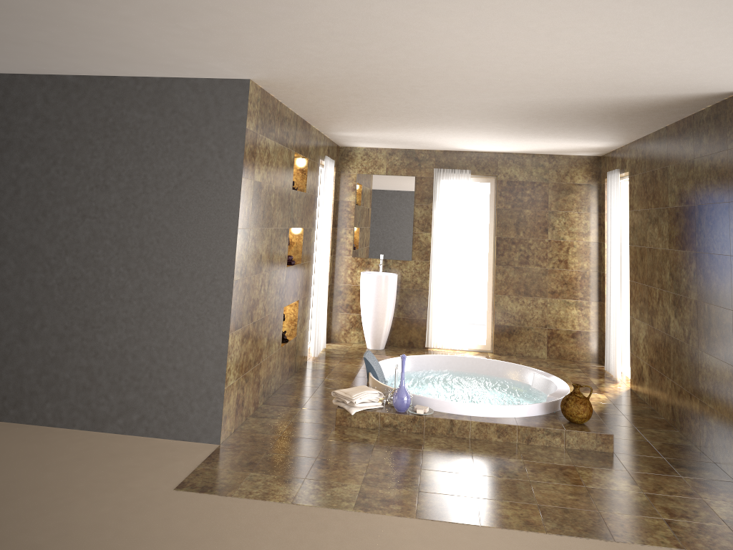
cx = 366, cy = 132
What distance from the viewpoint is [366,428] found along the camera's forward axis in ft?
15.1

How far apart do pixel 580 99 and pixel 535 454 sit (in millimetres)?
2515

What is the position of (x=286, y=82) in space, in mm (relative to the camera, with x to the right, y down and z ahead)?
(-586, -366, 4542)

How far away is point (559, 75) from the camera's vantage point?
154 inches

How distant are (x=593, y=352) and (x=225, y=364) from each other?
504 centimetres

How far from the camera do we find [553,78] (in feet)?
13.1

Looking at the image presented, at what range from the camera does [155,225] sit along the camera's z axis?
14.5 feet

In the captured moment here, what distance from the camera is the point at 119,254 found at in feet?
14.5

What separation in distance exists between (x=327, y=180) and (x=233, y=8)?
4.41m

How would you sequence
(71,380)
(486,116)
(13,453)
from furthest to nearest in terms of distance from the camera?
1. (486,116)
2. (71,380)
3. (13,453)

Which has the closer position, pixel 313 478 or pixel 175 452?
pixel 313 478

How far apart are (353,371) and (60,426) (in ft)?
9.52

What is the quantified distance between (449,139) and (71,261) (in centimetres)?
409

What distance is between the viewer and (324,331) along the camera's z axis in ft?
24.0

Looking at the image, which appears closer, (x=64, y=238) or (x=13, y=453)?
(x=13, y=453)

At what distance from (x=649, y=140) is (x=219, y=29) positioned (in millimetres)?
4399

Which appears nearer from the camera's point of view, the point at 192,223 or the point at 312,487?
the point at 312,487

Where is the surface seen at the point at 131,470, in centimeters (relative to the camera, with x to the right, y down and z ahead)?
(-138, 199, 364)

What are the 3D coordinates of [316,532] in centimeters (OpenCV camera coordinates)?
(-24, 196, 304)

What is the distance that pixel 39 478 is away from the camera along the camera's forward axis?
347 cm

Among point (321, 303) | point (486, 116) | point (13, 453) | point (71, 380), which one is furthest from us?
point (321, 303)

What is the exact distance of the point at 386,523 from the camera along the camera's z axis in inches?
125

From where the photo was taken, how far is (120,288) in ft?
14.3
